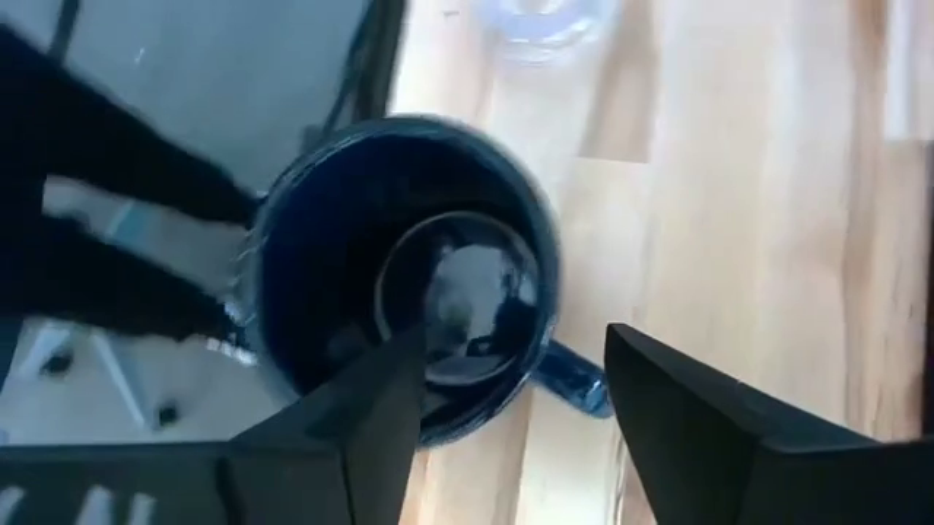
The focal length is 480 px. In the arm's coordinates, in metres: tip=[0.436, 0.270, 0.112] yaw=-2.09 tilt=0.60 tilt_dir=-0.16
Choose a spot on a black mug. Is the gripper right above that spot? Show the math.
Black mug: at (402, 279)
Where the gripper would land: (555, 352)
Gap right in the picture ≈ -0.064 m
Gap up in the picture ≈ 0.032 m
Picture right, in the arm's axes = (cos(yaw), sin(yaw)) = (cos(-2.09), sin(-2.09)) = (-0.496, -0.868)
Picture up, in the arm's axes = (-sin(yaw), cos(yaw)) = (0.868, -0.496)
Move = gap right × picture right + gap up × picture up = -0.064 × (-0.496, -0.868) + 0.032 × (0.868, -0.496) = (0.060, 0.040) m
Goal = tip + move = (0.436, 0.270) + (0.060, 0.040) = (0.496, 0.310) m
Distance to move = √(0.060² + 0.040²) = 0.072 m
Lined up (within 0.02 m)? 0.072 ≥ 0.02, so no
